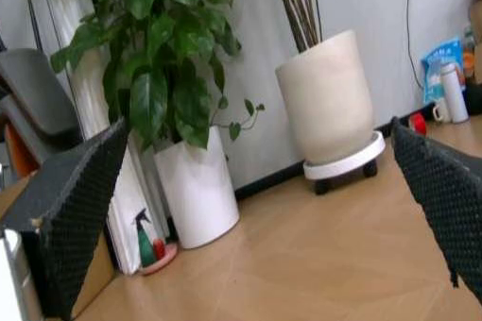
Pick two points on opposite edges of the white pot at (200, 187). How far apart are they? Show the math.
Physical size ≈ 34.9 cm
Opposite edges: (166, 197), (230, 179)
Size in the image = √((230 − 166)² + (197 − 179)²) = 66 px
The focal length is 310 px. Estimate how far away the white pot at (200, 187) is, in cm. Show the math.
Depth = focal length × physical size / size in the image = 310 × 34.9 / 66 = 163.9 cm
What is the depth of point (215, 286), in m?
1.130
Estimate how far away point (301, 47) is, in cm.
157.8
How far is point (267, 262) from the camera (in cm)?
111.6
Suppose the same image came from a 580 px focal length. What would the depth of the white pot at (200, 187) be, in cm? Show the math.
Depth = focal length × physical size / size in the image = 580 × 34.9 / 66 = 306.7 cm
